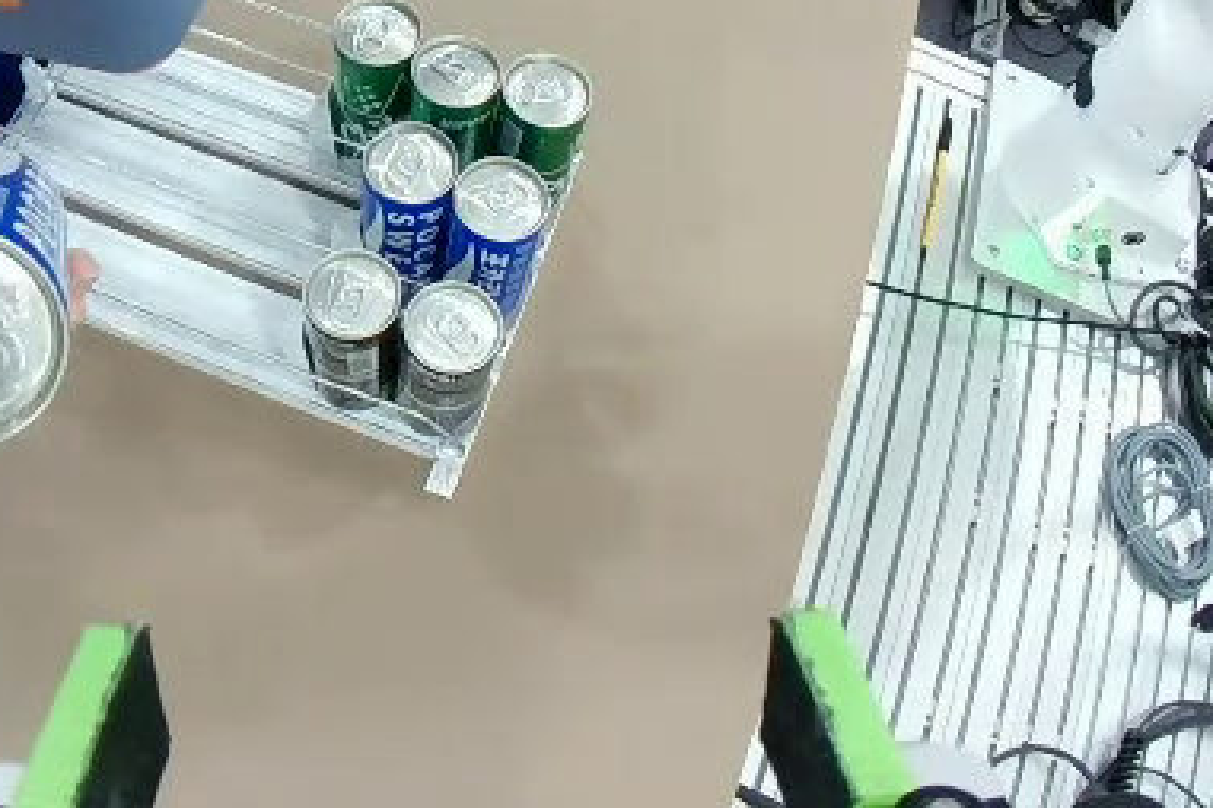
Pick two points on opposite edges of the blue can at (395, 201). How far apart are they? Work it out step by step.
Real span ≈ 4.4 cm
Edges: (364, 197), (446, 209)
Span in pixels = √((446 − 364)² + (209 − 197)²) = 83 px
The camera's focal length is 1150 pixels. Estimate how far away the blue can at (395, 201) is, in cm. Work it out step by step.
Distance = focal length × real span ÷ span in pixels = 1150 × 4.4 ÷ 83 = 61.0 cm
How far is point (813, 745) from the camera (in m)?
0.124
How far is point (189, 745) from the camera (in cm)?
59.6
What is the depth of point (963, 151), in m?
1.001
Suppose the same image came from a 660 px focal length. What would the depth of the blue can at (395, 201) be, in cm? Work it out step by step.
Distance = focal length × real span ÷ span in pixels = 660 × 4.4 ÷ 83 = 35.0 cm
